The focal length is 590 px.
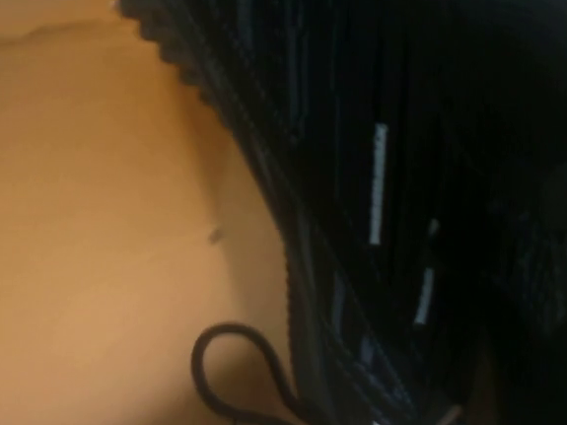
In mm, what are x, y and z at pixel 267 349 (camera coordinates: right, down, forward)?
(-11, 99, 428)

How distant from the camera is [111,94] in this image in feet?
1.23

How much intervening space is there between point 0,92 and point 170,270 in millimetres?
144

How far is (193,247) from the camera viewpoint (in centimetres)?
40.1

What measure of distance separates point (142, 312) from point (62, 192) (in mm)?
88

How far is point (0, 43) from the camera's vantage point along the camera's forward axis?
32.5cm

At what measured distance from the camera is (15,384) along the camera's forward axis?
0.32m

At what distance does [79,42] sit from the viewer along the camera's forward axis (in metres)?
0.36

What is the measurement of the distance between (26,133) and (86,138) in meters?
0.04

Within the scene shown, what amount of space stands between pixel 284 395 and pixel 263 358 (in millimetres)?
34

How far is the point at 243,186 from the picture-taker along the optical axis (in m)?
0.41

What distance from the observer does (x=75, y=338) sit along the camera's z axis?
34.5cm

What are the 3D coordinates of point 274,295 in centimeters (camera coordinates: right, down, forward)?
(-0.6, 5.9, 41.9)

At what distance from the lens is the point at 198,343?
395 millimetres

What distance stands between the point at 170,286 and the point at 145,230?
4.0cm

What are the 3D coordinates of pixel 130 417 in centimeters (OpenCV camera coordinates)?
(-9.2, 12.4, 36.1)

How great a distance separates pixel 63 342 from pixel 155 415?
0.248 ft

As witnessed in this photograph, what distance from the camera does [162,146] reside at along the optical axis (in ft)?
1.30
